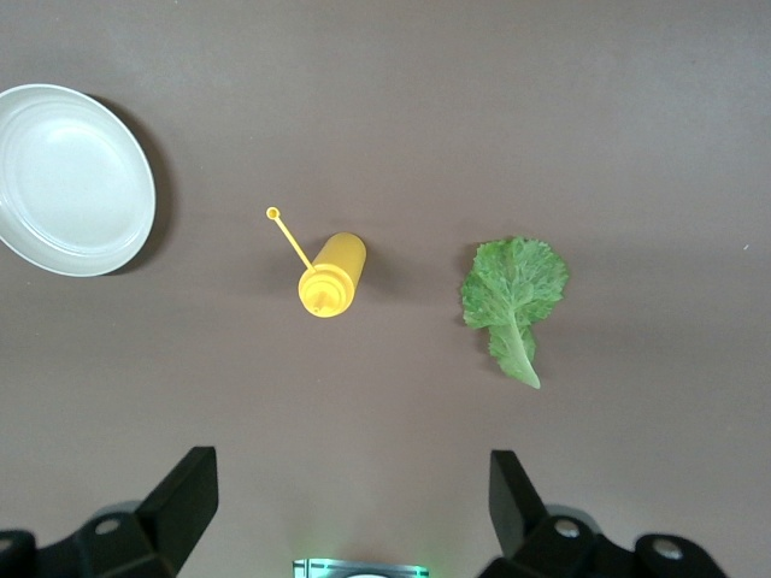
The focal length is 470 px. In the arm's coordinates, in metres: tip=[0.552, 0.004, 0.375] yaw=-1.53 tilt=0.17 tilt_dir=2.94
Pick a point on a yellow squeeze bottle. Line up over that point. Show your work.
Yellow squeeze bottle: at (330, 277)
Where the gripper would land: (388, 250)
Offset right in the image ≈ -0.044 m
Offset up in the image ≈ 0.007 m (measured parallel to the ground, though from here the point appears below the landing spot)
Image right, in the arm's axes = (cos(yaw), sin(yaw)) = (cos(-1.53), sin(-1.53)) = (0.041, -0.999)
Image up, in the arm's axes = (-sin(yaw), cos(yaw)) = (0.999, 0.041)
Move = offset right × image right + offset up × image up = -0.044 × (0.041, -0.999) + 0.007 × (0.999, 0.041) = (0.005, 0.044) m
Goal = tip + move = (0.552, 0.004) + (0.005, 0.044) = (0.557, 0.048) m
Distance to move = √(0.005² + 0.044²) = 0.044 m
Lined up already (within 0.02 m)? 0.044 ≥ 0.02, so no
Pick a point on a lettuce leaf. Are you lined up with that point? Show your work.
Lettuce leaf: at (512, 288)
Where the gripper would land: (388, 250)
Offset right in the image ≈ 0.137 m
Offset up in the image ≈ -0.039 m
Image right, in the arm's axes = (cos(yaw), sin(yaw)) = (cos(-1.53), sin(-1.53)) = (0.041, -0.999)
Image up, in the arm's axes = (-sin(yaw), cos(yaw)) = (0.999, 0.041)
Move = offset right × image right + offset up × image up = 0.137 × (0.041, -0.999) + (-0.039) × (0.999, 0.041) = (-0.033, -0.138) m
Goal = tip + move = (0.552, 0.004) + (-0.033, -0.138) = (0.519, -0.134) m
Distance to move = √((-0.033)² + (-0.138)²) = 0.142 m
Lined up (within 0.02 m)? 0.142 ≥ 0.02, so no
